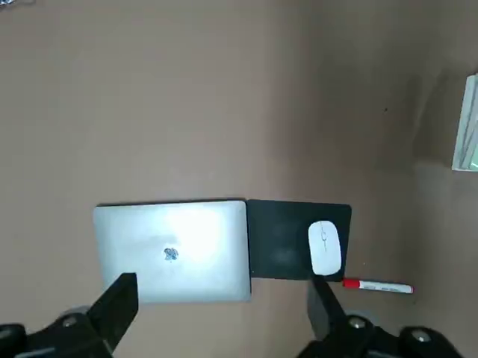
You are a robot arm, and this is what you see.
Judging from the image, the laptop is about 304 millimeters long.
